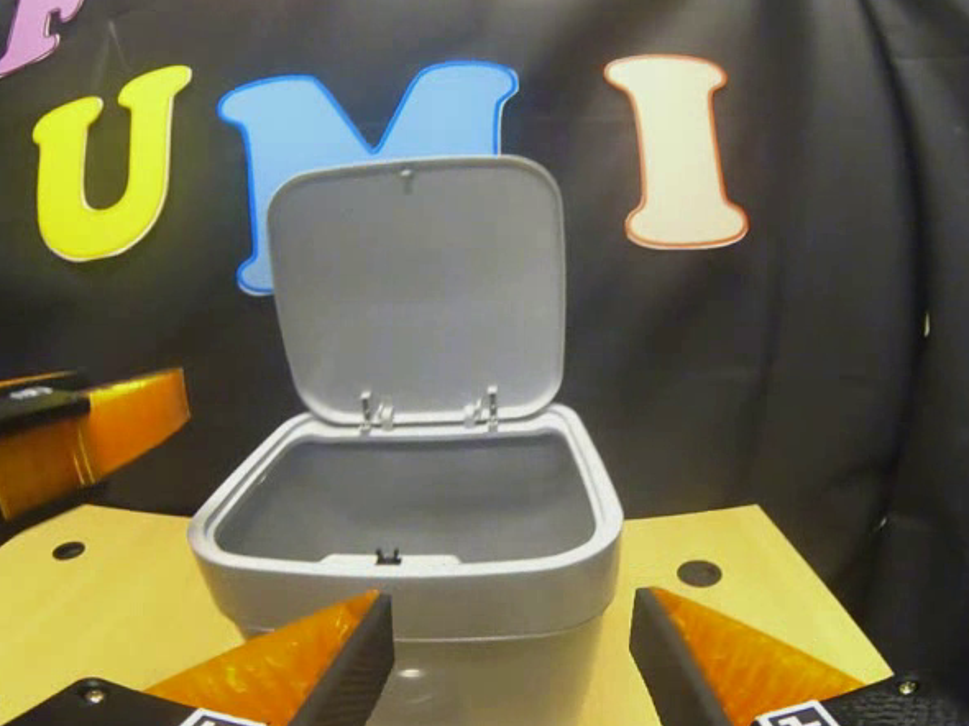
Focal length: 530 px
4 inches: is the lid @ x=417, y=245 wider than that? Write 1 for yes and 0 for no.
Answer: 1
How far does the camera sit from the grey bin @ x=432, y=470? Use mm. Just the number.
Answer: 366
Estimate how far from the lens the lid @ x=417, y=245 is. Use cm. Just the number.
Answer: 31.7
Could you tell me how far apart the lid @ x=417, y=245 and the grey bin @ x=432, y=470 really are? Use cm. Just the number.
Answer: 17.5
